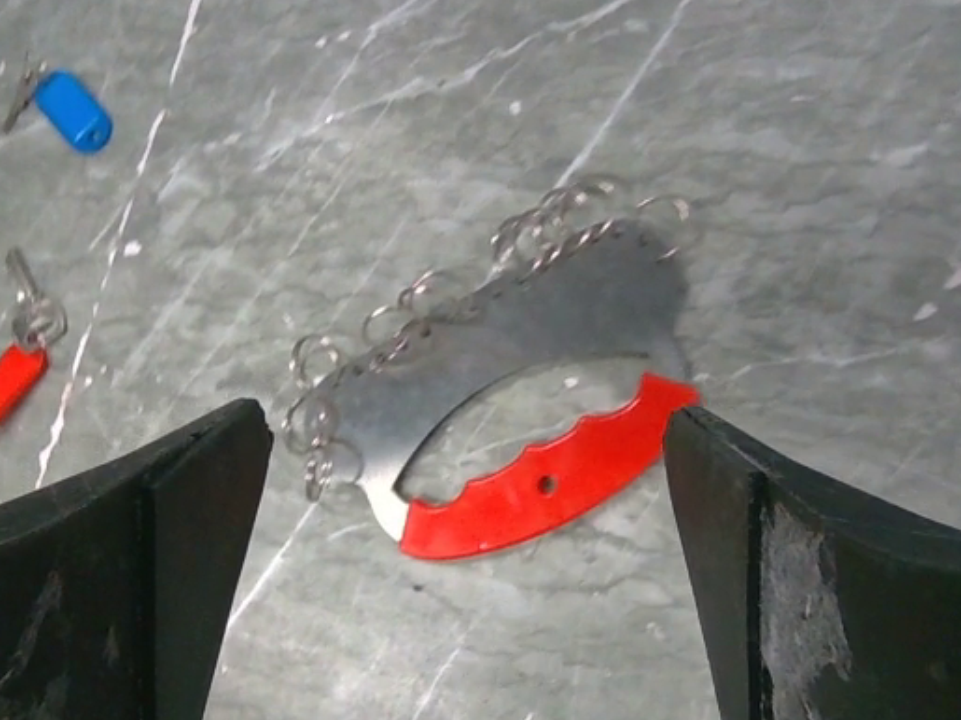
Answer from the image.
Prompt: Does the blue key near (66, 103) have a width larger than 5 centimeters?
A: No
B: Yes
Response: A: No

